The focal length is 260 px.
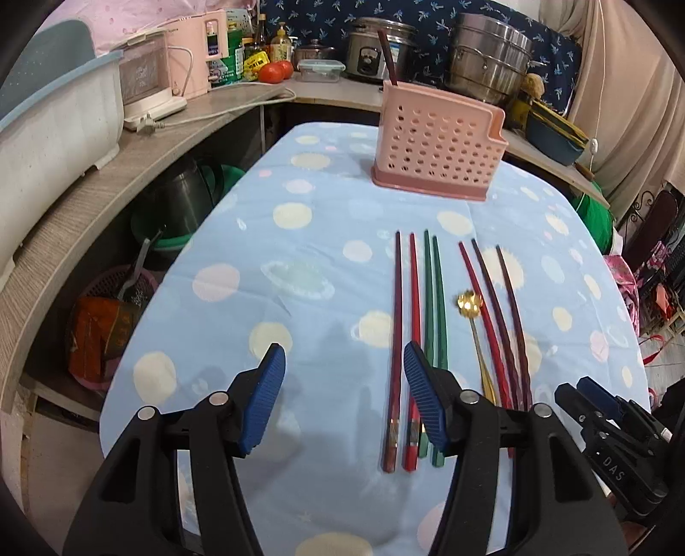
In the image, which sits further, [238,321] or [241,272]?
[241,272]

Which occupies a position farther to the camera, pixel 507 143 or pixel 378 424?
pixel 507 143

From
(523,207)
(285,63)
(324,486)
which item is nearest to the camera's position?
(324,486)

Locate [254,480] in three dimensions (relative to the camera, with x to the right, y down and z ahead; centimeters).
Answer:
(-6.0, 13.8, 13.2)

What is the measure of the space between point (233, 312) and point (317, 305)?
0.074 meters

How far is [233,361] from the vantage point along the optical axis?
7.30 inches

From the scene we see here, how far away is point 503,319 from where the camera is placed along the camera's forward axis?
0.225 meters

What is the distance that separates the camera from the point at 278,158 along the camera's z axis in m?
0.387

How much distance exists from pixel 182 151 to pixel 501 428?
1.401ft

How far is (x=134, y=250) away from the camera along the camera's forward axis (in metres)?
0.520

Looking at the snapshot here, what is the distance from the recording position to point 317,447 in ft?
0.502

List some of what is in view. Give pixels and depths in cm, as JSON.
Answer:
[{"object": "desk", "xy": [266, 240], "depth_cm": 26.8}, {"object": "pink perforated utensil holder", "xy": [437, 150], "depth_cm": 30.1}]

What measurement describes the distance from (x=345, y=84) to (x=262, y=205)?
653mm

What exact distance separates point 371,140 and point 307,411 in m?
0.473

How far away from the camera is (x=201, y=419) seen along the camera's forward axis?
62 millimetres

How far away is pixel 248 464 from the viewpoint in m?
0.139

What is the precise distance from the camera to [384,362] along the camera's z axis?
0.197 metres

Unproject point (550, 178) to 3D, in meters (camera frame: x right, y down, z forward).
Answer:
(0.609, -0.292, 0.555)
